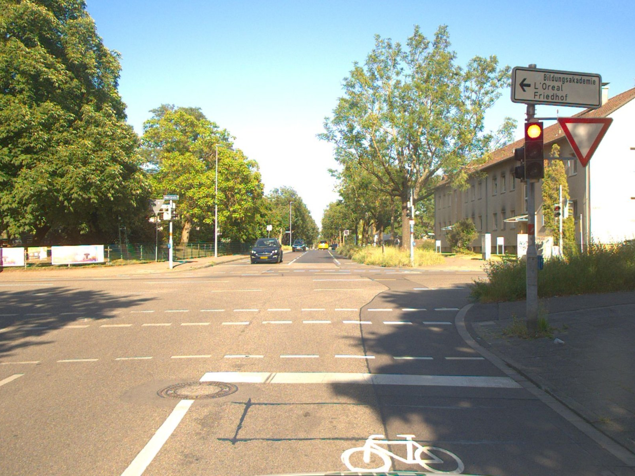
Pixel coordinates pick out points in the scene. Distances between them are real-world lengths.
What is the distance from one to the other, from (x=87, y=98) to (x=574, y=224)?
86.9 feet

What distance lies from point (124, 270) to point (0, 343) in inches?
861

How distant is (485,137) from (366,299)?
2801cm

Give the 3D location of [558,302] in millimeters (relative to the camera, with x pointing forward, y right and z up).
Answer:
(12590, 4798, -1215)

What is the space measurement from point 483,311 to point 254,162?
41753mm

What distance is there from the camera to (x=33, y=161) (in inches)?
1189

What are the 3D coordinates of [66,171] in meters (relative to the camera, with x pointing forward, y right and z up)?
(28.18, -10.86, 2.73)

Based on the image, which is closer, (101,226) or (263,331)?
(263,331)

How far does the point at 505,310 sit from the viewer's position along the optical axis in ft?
40.4

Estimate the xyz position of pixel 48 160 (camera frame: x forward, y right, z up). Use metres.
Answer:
(30.19, -12.48, 3.45)

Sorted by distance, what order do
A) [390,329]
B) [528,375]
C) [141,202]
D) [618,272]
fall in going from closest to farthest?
1. [528,375]
2. [390,329]
3. [618,272]
4. [141,202]

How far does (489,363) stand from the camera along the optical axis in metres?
7.79

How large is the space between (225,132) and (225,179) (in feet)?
13.5

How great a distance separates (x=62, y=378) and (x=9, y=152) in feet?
85.6

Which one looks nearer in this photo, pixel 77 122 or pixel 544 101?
pixel 544 101

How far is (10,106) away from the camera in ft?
99.4

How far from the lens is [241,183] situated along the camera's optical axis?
54.4m

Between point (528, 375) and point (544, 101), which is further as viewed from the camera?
point (544, 101)

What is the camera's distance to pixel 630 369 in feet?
22.7

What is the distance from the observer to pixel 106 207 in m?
31.4

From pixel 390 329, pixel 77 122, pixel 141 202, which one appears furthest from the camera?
pixel 141 202

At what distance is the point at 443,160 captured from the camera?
35.5 meters

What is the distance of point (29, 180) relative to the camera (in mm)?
31158
